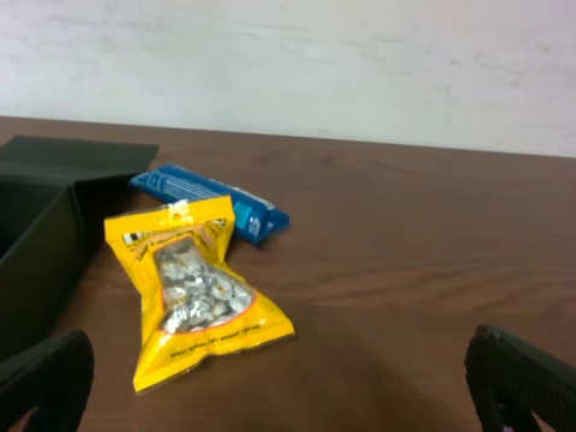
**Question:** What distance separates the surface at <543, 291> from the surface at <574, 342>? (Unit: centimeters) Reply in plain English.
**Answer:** Roughly 5.9 centimetres.

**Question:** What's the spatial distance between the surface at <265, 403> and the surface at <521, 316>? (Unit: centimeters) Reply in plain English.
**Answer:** Around 23.7 centimetres.

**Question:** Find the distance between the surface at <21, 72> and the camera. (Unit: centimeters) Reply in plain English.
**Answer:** 55.6 centimetres, roughly.

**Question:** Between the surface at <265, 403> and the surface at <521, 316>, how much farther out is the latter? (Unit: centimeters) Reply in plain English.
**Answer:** Roughly 8.9 centimetres.

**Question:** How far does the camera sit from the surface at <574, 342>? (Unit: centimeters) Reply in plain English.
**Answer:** Approximately 32.3 centimetres.

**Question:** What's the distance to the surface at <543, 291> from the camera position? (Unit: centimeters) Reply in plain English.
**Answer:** Somewhere near 37.1 centimetres.

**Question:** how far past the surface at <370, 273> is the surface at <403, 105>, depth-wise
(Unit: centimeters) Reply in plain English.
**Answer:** It's 22.4 centimetres deeper.

